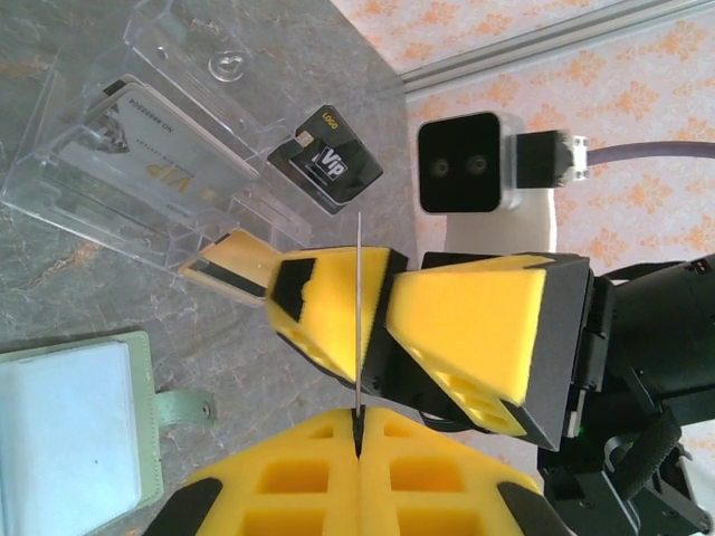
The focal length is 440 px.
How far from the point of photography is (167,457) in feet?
0.932

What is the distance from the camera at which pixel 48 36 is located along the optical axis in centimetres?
24.4

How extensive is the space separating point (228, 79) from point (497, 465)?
10.12 inches

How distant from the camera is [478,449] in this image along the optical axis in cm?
72.2

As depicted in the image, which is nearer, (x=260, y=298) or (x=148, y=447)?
(x=148, y=447)

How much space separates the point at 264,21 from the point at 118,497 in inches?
16.21

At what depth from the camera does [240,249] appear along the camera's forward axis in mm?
306

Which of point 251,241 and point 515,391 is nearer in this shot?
point 515,391

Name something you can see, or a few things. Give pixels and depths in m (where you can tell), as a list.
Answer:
- clear acrylic stand [135, 146]
- small black card [330, 166]: 0.324 m
- pale card [158, 156]: 0.239 m

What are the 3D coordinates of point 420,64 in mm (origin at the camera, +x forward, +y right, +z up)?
(773, 121, 363)

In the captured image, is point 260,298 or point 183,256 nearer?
point 183,256

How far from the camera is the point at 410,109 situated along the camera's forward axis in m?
0.826

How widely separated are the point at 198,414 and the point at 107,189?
16.2cm

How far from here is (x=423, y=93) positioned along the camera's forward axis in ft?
2.660

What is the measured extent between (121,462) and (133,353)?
0.062 meters

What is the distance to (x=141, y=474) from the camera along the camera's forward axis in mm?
260

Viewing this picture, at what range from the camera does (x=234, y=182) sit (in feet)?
0.892

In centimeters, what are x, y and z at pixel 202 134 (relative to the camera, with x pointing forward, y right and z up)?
(23.7, -8.1, 7.3)
